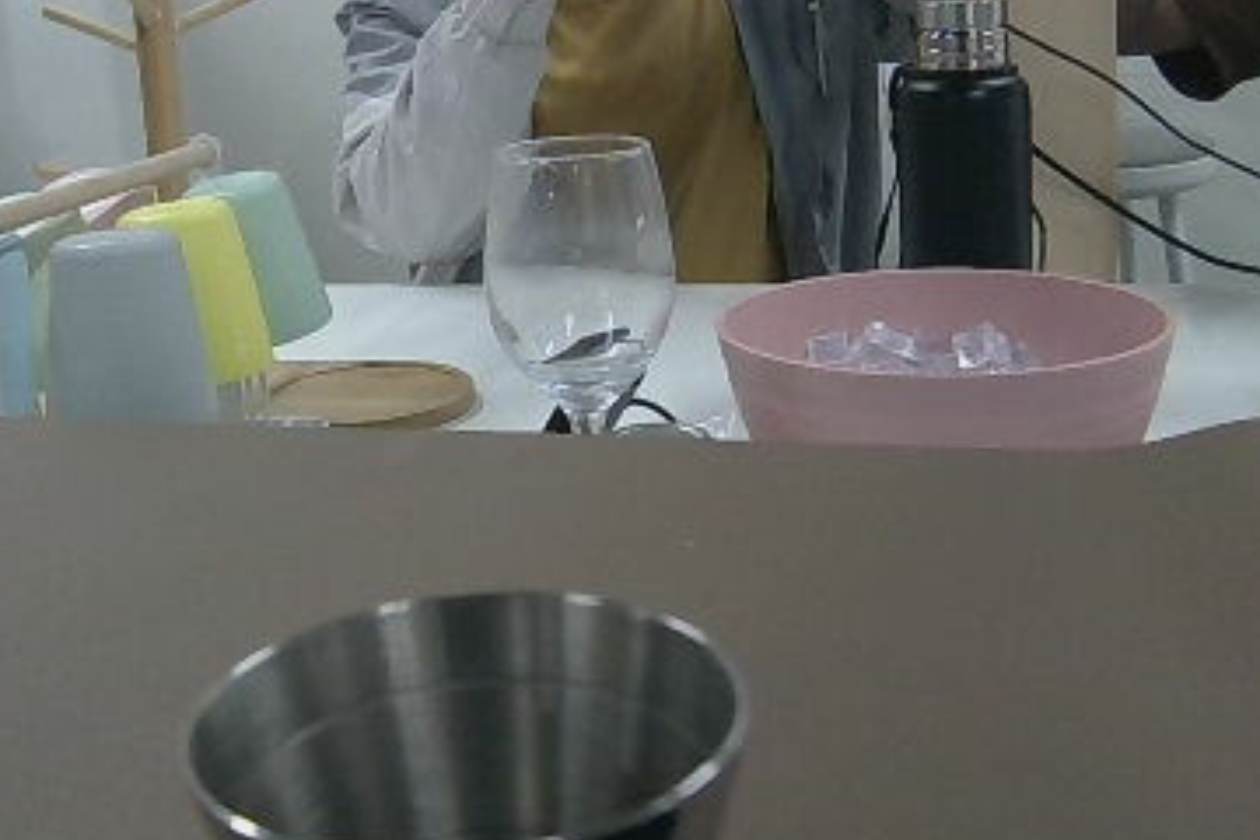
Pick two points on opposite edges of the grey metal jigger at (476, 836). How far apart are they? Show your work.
Physical size ≈ 3.8 cm
Edge pixels: (218, 836), (712, 836)
Size in the image = 712 − 218 = 494 px
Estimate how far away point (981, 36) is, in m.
0.880
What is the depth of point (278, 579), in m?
0.469
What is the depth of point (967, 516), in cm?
47.6
